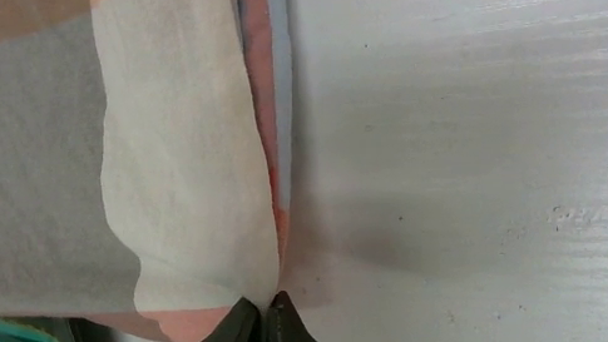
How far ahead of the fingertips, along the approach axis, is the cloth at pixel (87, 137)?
around 60 mm

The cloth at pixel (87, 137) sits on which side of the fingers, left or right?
left

